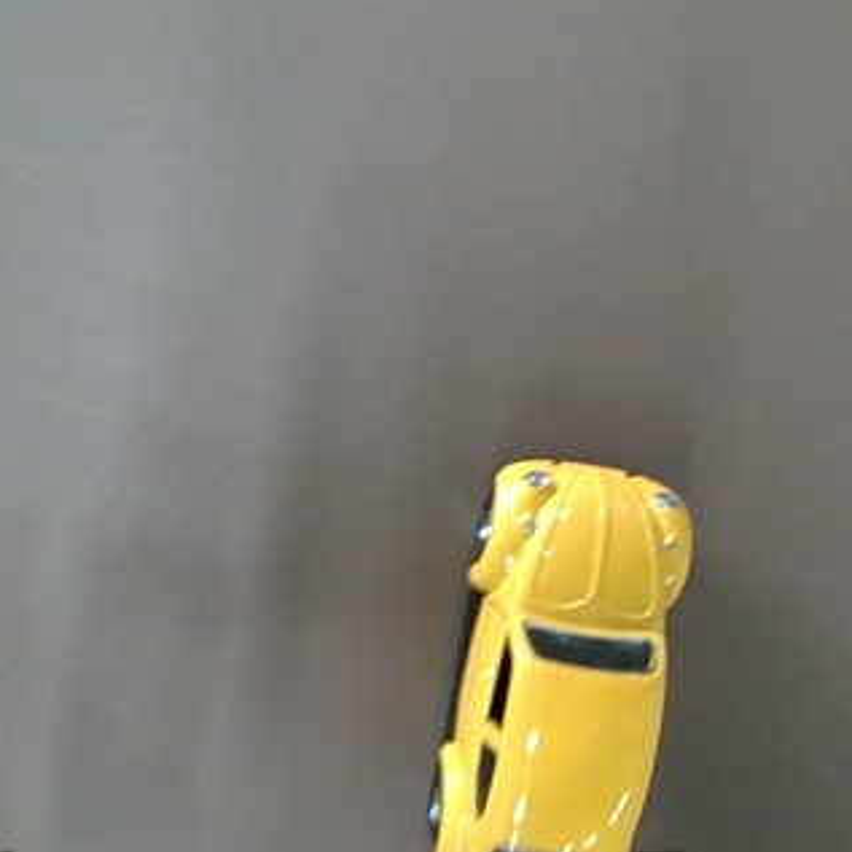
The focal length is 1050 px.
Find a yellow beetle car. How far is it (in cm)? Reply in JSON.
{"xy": [579, 573], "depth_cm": 22.6}
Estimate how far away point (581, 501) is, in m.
0.23
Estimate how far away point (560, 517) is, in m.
0.23
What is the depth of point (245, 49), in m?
0.24
